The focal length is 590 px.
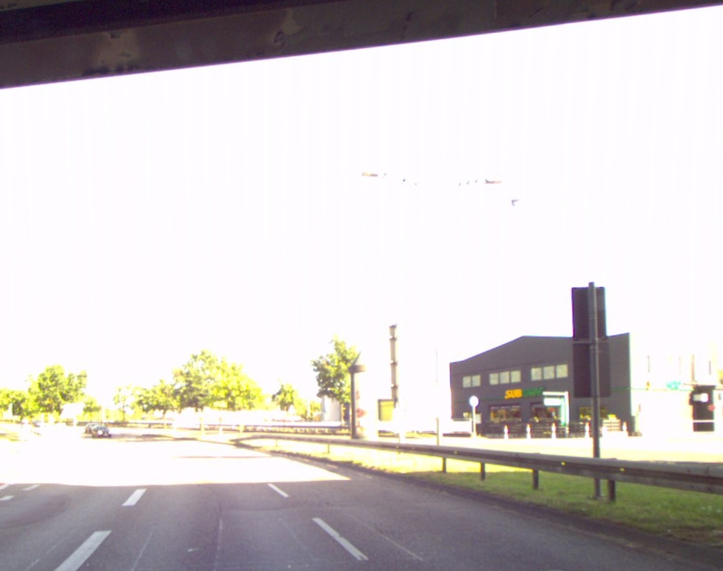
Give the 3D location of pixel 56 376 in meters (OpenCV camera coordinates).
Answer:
(-28.87, 8.00, 51.43)

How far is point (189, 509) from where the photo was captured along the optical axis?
10792 millimetres

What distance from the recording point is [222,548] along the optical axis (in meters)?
7.18

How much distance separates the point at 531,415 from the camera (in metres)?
51.2

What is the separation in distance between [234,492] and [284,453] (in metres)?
16.0

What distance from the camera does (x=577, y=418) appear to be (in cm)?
4778

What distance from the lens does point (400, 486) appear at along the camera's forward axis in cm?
1423

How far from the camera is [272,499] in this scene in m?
12.2

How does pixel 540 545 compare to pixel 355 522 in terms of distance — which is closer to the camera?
pixel 540 545

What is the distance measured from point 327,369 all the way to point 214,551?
1922 inches

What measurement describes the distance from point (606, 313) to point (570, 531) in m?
3.82

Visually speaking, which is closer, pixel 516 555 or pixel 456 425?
pixel 516 555

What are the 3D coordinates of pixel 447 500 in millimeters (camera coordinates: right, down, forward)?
(1698, 4291, 11695)

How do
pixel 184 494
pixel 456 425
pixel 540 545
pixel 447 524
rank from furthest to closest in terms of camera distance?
pixel 456 425, pixel 184 494, pixel 447 524, pixel 540 545

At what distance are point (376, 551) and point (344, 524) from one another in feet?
6.57

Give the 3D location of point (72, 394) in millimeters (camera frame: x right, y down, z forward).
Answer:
(-26760, 9548, 50295)

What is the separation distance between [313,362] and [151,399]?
23.8 metres

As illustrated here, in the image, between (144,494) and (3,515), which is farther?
(144,494)

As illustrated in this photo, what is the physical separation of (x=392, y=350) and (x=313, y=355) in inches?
1300

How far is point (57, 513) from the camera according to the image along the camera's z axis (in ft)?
34.4

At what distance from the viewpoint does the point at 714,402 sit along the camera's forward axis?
4811 centimetres

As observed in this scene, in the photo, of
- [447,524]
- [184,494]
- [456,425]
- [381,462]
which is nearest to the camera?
[447,524]

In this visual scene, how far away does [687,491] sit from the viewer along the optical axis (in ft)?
24.0
